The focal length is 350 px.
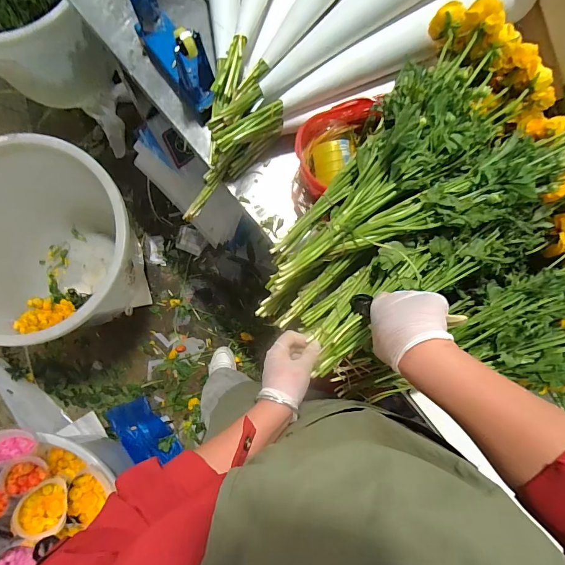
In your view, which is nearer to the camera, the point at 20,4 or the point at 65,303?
the point at 65,303

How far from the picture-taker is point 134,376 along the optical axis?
1.299 metres

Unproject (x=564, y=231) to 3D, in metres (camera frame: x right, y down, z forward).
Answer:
(0.401, -0.068, 0.533)

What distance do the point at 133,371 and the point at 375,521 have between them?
4.267 feet

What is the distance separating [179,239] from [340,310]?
3.394 ft

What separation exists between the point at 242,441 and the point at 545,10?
755 mm

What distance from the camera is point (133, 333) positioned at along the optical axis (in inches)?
52.84

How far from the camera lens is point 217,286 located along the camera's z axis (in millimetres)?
1377

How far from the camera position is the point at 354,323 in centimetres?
50.6

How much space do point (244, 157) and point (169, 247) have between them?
866 mm

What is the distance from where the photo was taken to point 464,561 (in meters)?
0.165

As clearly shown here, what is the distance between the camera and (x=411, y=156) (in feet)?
1.648

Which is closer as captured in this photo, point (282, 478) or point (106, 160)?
point (282, 478)

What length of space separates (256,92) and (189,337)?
968 mm

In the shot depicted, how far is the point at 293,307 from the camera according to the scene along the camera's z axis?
1.752 feet

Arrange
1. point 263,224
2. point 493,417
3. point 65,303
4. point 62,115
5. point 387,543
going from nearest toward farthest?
point 387,543 < point 493,417 < point 263,224 < point 65,303 < point 62,115

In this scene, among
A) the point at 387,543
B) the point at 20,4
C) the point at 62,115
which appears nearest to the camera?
the point at 387,543

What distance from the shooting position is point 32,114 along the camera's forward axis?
1546 mm

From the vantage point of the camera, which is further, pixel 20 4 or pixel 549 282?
pixel 20 4

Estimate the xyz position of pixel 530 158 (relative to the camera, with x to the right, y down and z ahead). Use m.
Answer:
(0.321, -0.158, 0.493)

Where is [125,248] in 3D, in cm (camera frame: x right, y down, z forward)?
(-44.6, -9.1, 98.9)

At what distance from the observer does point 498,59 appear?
51.3 cm

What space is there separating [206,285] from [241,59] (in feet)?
2.877
